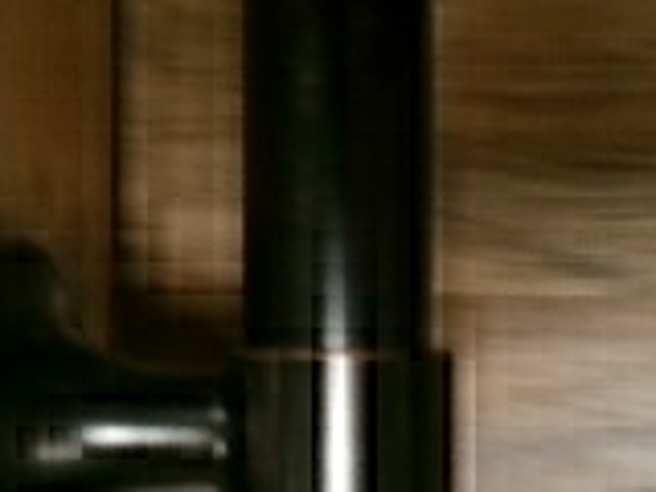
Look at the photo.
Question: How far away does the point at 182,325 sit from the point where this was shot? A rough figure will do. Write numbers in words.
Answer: Two hundred ten millimetres

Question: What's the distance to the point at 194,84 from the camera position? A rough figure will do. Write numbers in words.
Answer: Two hundred thirteen millimetres

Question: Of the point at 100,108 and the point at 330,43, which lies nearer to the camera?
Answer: The point at 330,43

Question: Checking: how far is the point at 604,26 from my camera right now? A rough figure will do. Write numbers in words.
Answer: Two hundred millimetres

